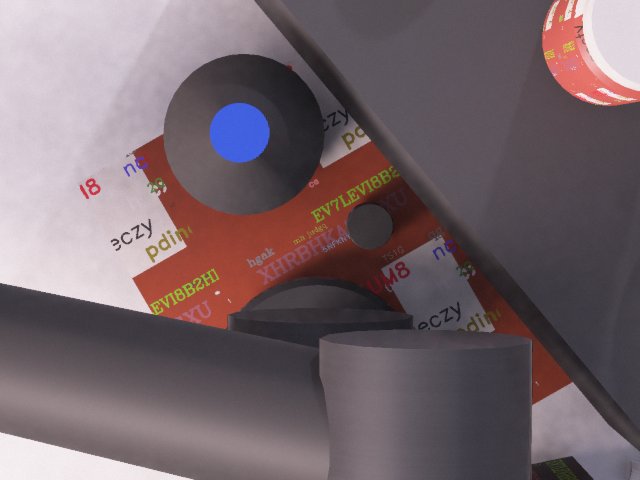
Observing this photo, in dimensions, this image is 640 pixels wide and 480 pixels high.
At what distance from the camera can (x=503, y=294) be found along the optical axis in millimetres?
1237

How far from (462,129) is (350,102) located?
6.52 inches

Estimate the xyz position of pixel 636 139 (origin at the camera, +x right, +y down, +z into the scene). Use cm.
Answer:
(16.2, -5.1, 98.5)

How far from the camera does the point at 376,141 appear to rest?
1.222m

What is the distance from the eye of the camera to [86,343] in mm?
1021

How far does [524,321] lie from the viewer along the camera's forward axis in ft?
4.133

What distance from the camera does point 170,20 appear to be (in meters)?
1.282

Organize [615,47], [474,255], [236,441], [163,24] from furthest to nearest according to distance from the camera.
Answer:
[163,24], [474,255], [236,441], [615,47]

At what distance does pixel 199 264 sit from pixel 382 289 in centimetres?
12.3

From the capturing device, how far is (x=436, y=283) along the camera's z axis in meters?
1.291

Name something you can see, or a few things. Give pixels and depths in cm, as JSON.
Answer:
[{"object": "cylinder", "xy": [369, 225], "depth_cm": 125.6}]

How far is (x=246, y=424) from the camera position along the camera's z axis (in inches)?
38.32

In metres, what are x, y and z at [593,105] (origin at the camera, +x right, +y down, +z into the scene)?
(0.140, -0.069, 0.985)

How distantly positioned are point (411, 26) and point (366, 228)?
0.961 ft

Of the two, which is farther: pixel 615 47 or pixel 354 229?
pixel 354 229

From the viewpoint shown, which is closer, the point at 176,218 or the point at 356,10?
the point at 356,10

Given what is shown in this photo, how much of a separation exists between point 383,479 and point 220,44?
0.441 metres

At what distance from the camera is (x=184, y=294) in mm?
1289
